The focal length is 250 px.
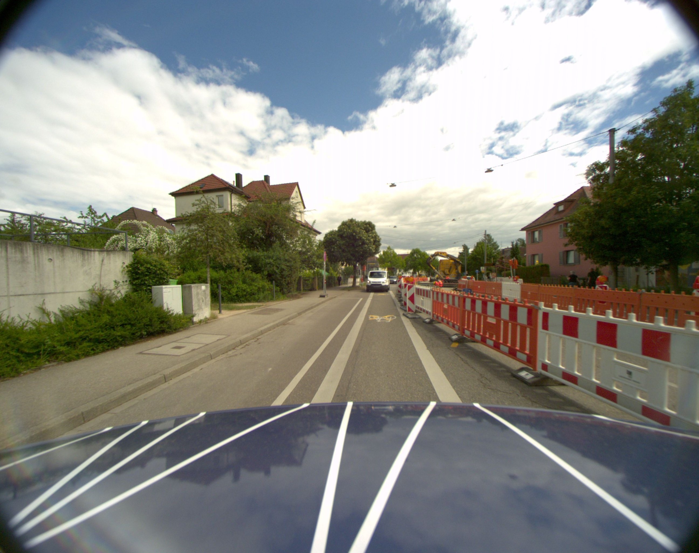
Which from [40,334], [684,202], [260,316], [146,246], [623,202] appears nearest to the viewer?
[40,334]

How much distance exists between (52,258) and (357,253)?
70.6ft

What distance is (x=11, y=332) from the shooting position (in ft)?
13.0

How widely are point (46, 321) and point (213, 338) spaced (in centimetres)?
279

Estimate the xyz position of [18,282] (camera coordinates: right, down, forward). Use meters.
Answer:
(-5.52, 0.06, 4.08)

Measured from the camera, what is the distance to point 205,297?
25.7ft

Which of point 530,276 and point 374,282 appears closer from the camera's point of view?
point 374,282

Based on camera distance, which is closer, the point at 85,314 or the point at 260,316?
the point at 85,314

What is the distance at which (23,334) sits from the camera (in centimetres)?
403

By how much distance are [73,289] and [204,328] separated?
298 centimetres

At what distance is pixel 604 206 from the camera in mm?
13872

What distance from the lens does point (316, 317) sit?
9800mm

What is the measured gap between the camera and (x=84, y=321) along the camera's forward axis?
4850 millimetres

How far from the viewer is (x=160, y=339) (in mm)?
5981

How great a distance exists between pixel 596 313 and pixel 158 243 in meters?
21.4

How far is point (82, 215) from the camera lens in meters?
26.9

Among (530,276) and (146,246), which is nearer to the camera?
(146,246)

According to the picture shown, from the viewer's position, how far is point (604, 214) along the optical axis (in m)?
13.6

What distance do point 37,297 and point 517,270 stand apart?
37.7 m

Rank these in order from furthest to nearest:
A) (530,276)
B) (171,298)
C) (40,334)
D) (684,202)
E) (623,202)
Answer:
(530,276) > (623,202) > (684,202) > (171,298) > (40,334)

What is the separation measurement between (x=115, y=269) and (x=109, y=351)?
1.99m

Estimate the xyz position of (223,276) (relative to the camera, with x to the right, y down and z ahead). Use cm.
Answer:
(-698, -16, 1348)

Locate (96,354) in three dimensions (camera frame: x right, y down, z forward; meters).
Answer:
(-4.70, 1.38, 4.53)
